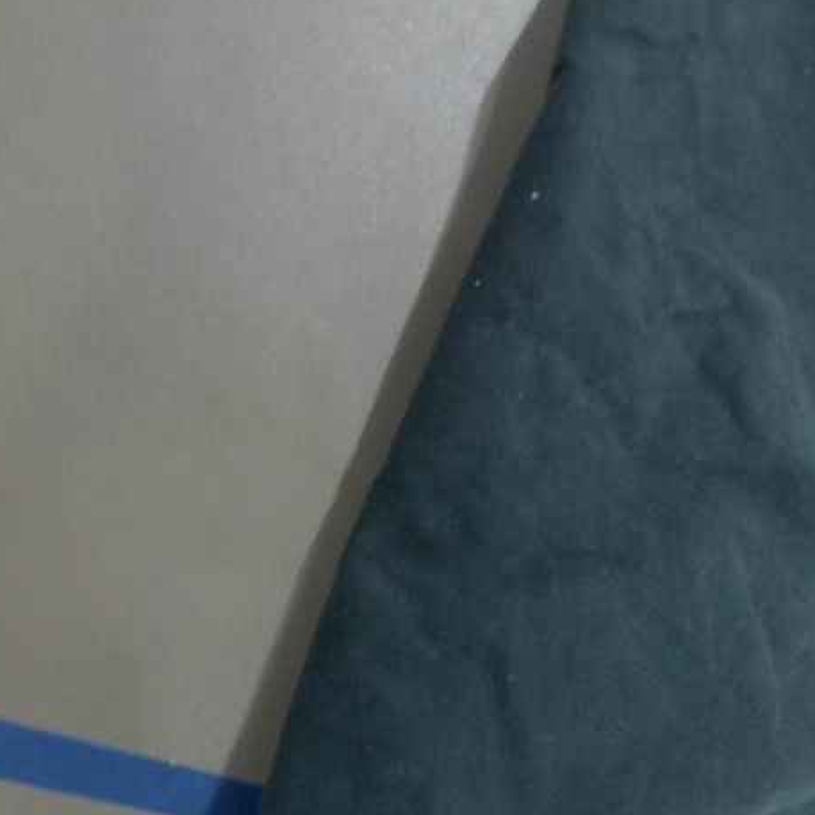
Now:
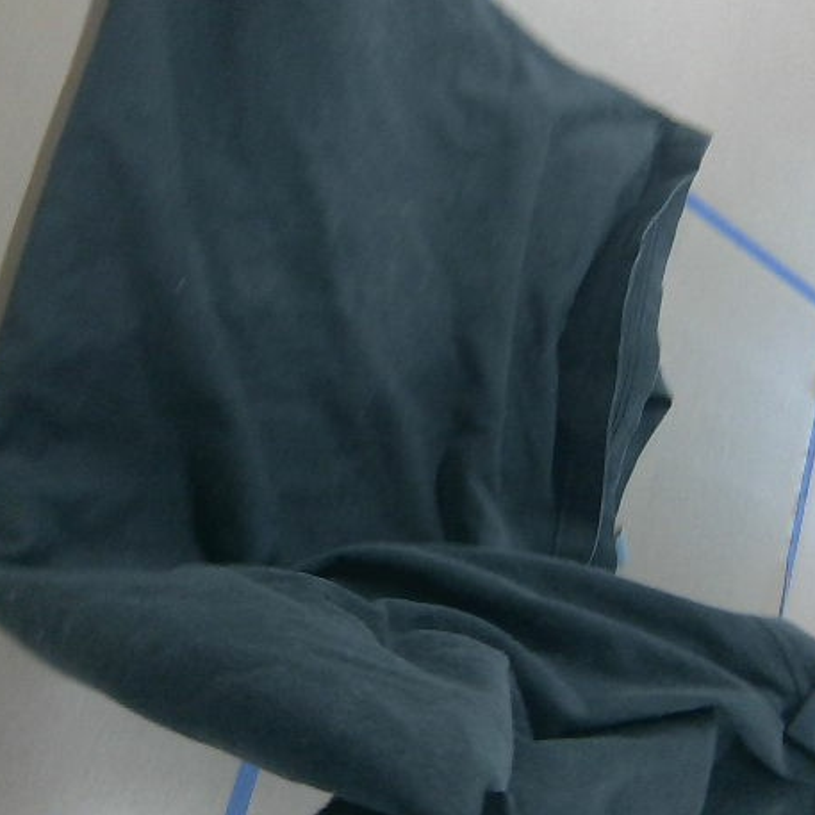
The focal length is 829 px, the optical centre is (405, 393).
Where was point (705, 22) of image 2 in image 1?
out of view
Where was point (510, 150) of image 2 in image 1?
out of view
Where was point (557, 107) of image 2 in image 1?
out of view
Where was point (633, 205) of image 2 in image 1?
out of view
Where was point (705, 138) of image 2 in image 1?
out of view
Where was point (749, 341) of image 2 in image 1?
out of view
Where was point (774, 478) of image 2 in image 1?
out of view
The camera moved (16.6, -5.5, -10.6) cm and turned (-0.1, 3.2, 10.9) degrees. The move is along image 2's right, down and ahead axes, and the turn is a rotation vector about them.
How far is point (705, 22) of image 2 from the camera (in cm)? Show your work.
Match in image 1: out of view, so can't triangulate
Estimated depth ≈ 53.8 cm
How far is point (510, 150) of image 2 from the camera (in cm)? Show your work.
Match in image 1: out of view, so can't triangulate
Estimated depth ≈ 41.9 cm
